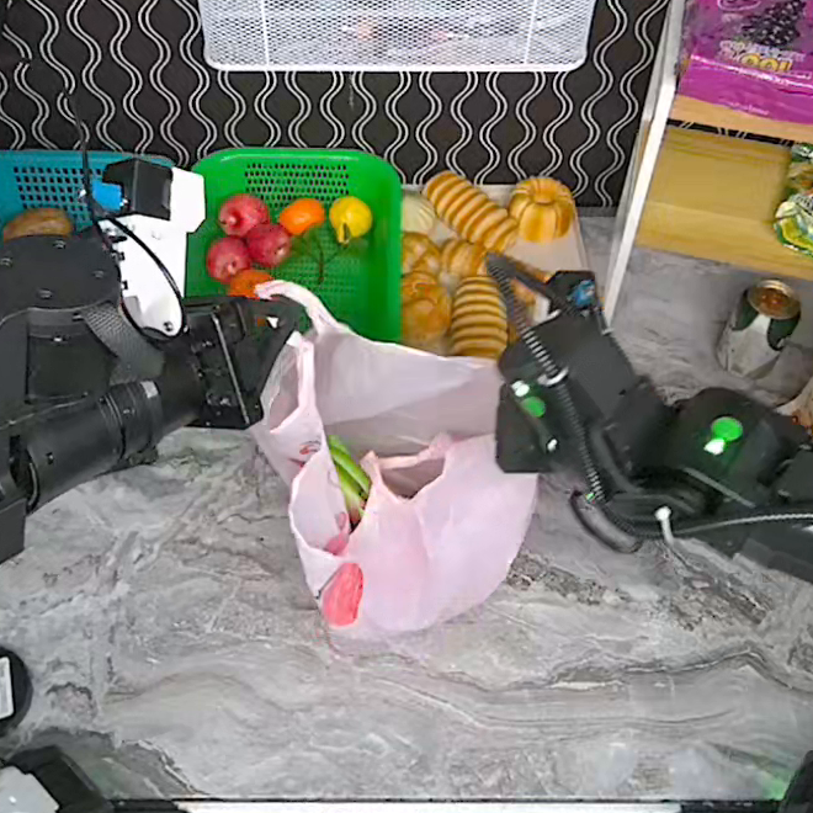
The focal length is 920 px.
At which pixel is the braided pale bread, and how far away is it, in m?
(423, 258), 1.131 m
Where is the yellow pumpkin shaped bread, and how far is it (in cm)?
(542, 210), 117.9 cm
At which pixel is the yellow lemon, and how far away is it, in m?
(349, 217), 1.159 m
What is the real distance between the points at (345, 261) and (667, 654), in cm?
56.6
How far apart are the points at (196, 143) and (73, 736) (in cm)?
70.9
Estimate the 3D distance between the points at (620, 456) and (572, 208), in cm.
70.9
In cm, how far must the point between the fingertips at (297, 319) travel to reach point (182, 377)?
11.4
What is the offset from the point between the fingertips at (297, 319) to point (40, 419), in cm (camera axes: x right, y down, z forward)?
-10.0, 4.2, -17.0
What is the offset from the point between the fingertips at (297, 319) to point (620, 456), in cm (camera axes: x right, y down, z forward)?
19.1, 7.9, -3.4
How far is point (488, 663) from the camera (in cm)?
86.4
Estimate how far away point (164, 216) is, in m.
0.486
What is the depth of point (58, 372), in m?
0.384
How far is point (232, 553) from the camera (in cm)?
92.9
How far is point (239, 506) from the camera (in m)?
0.961
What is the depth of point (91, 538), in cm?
94.1
